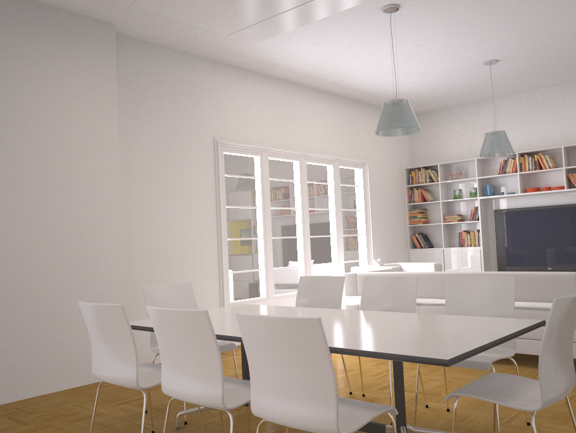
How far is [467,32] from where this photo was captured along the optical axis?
636 cm

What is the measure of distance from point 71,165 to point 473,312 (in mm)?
3726

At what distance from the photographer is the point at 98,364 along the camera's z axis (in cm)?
330

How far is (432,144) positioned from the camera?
33.6 feet

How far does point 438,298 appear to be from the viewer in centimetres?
563

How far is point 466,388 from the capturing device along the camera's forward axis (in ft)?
8.81

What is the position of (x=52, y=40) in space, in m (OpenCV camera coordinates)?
(-2.17, -1.62, 5.15)

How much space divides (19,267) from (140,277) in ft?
4.45

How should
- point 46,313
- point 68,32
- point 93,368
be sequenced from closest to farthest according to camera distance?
point 93,368 < point 46,313 < point 68,32

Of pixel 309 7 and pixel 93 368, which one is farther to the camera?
pixel 309 7

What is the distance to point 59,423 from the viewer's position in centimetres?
403

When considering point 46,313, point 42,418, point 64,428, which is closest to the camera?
point 64,428

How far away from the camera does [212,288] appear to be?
6626 mm

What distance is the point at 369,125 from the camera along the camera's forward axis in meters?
9.42

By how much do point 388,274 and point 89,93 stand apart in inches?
139

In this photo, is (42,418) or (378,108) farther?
(378,108)

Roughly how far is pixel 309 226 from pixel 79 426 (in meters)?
4.75

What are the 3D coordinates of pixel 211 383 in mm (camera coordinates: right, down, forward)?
(-363, 785, 2647)

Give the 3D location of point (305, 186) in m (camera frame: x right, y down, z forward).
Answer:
(0.25, -0.44, 8.05)

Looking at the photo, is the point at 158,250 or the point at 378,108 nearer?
the point at 158,250

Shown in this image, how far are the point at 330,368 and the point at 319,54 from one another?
5.34 metres

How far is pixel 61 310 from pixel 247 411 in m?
2.05

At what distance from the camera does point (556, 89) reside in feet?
29.0
